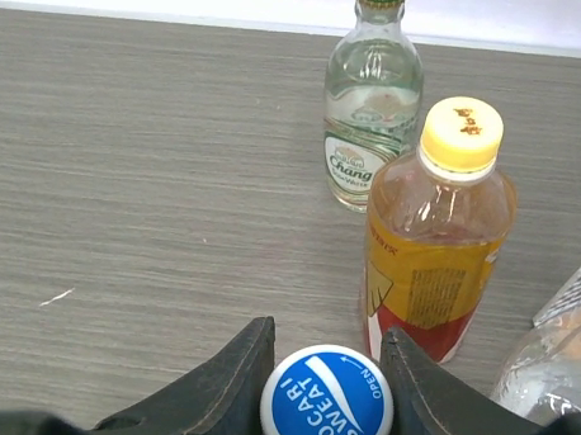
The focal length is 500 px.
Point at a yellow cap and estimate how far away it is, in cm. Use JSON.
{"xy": [462, 136], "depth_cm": 18.6}
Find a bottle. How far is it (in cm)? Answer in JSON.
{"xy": [374, 76], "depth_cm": 29.5}
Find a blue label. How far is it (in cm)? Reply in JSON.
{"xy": [329, 397], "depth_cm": 10.8}
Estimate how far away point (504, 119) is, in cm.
44.7
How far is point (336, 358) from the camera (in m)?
0.115
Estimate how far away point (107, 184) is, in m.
0.410
